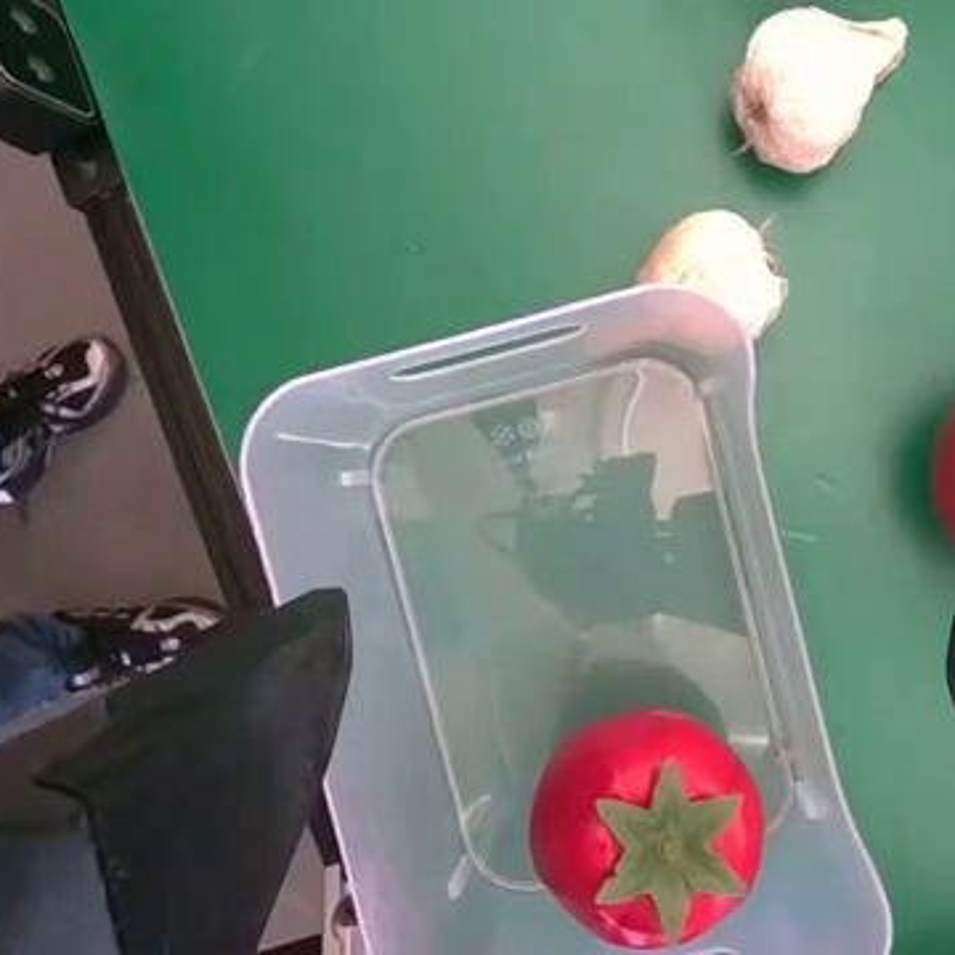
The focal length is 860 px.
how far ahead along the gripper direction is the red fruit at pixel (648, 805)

10.0 cm.

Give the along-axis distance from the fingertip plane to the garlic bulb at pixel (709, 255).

17.6 cm.

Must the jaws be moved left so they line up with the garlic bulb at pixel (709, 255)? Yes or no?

No.

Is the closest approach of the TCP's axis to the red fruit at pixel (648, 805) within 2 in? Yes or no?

No.

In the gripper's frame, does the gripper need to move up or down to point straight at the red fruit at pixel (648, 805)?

Down.

